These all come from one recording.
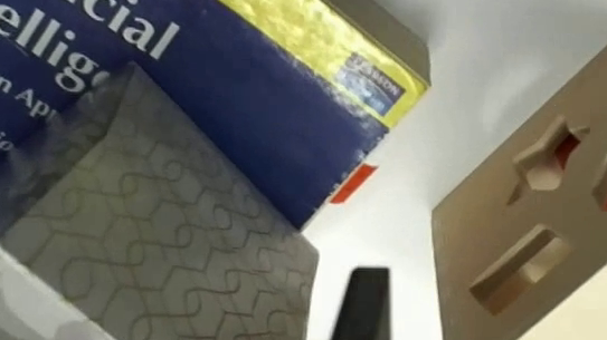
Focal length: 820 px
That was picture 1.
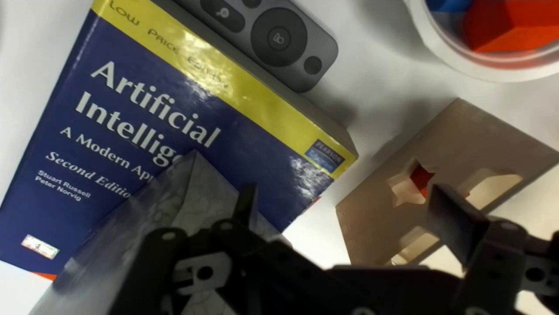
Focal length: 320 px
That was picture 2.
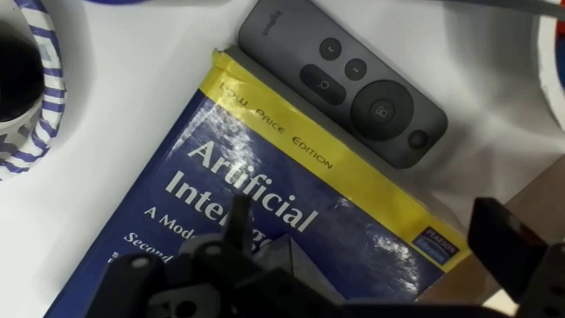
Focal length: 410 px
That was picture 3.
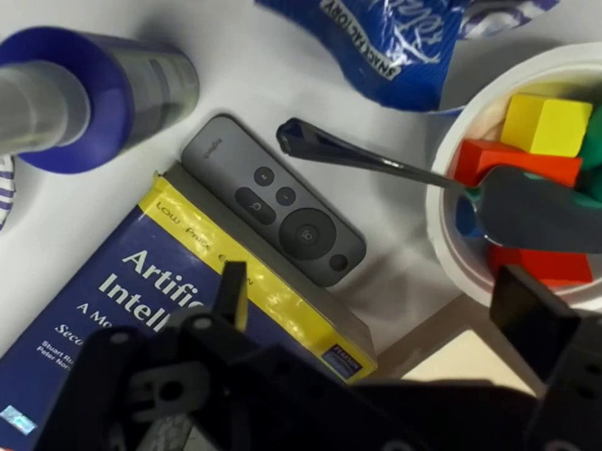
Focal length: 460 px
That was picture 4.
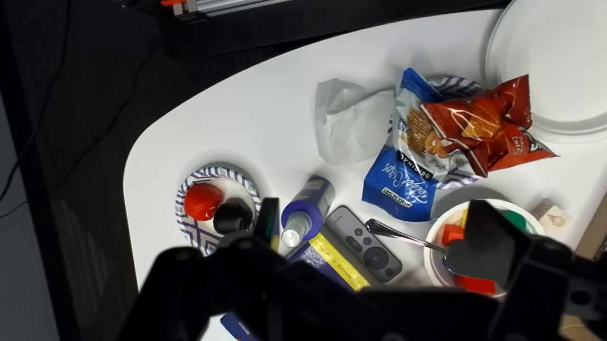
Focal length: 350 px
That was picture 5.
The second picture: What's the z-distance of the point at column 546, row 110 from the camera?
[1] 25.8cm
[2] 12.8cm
1

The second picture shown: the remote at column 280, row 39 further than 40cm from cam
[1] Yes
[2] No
2

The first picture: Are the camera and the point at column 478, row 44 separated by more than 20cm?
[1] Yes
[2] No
1

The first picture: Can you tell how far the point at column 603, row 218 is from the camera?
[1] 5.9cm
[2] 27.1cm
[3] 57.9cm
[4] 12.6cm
2

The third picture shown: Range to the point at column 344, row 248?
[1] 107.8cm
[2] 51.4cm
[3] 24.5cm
3

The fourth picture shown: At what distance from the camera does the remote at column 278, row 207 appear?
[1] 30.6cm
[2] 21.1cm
1

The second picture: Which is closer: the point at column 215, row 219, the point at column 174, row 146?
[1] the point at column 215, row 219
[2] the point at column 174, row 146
1

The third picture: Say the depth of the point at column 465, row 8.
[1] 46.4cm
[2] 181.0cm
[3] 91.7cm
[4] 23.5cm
4

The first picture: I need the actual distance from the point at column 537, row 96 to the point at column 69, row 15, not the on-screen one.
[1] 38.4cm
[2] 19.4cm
2

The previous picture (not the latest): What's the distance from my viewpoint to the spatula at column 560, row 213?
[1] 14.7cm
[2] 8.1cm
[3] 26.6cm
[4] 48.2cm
3

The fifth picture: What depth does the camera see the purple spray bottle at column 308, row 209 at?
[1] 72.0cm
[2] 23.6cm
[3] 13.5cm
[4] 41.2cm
4

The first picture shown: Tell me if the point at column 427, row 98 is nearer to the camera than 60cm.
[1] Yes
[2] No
1

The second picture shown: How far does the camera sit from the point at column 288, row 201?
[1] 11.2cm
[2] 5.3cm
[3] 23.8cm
3

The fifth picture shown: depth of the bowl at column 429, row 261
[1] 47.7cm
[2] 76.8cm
1

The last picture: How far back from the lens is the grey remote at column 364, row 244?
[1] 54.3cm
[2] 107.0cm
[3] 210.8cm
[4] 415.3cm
1

